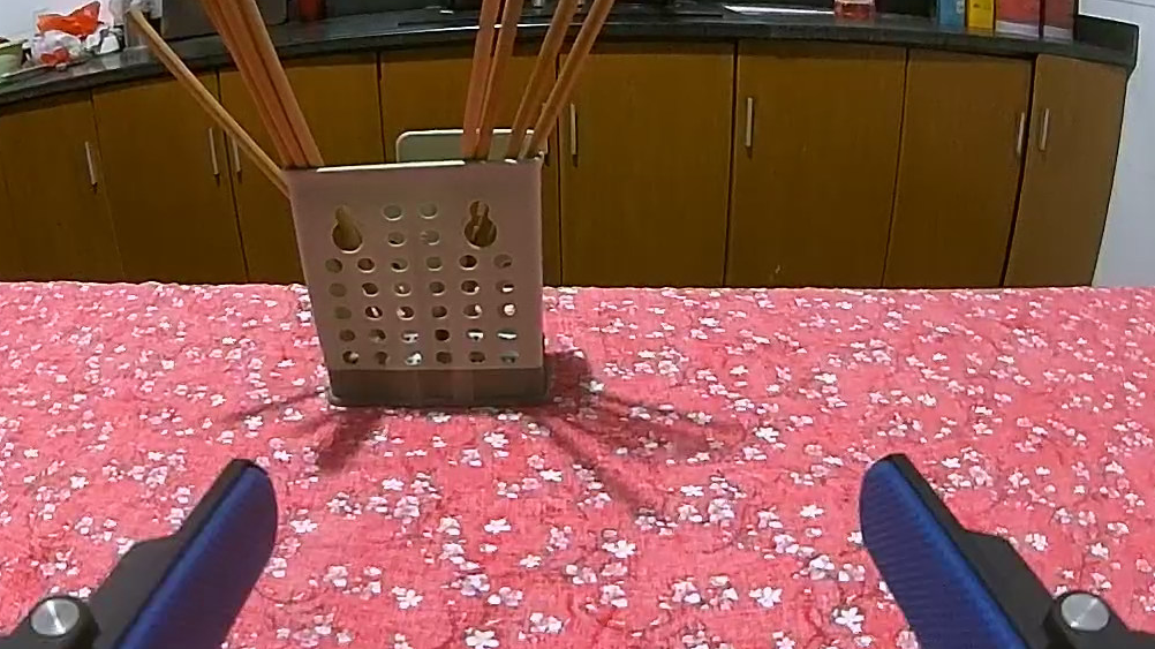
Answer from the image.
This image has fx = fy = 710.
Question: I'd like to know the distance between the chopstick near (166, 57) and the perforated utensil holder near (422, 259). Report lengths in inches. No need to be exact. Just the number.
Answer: 7

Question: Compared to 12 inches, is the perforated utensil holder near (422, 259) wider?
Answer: no

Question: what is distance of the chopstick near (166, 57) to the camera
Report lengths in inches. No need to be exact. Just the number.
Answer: 12

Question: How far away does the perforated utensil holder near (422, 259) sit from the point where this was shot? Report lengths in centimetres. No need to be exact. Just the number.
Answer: 36

